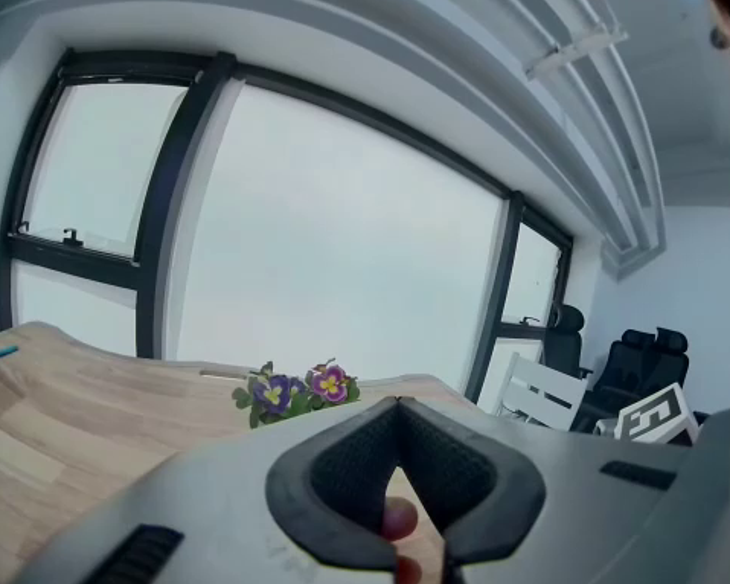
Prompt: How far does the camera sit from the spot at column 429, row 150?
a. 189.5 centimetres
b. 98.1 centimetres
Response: b. 98.1 centimetres

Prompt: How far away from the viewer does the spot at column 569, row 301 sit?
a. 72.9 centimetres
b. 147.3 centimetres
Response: b. 147.3 centimetres

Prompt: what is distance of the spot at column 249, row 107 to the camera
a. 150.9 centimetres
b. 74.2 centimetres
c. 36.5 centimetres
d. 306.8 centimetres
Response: b. 74.2 centimetres

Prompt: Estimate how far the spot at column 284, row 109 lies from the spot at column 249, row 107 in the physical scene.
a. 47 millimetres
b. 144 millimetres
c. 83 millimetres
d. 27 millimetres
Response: b. 144 millimetres

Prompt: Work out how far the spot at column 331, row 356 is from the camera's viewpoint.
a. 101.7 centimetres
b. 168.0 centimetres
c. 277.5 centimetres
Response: a. 101.7 centimetres

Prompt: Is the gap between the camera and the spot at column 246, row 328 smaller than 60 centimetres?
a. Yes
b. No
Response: b. No

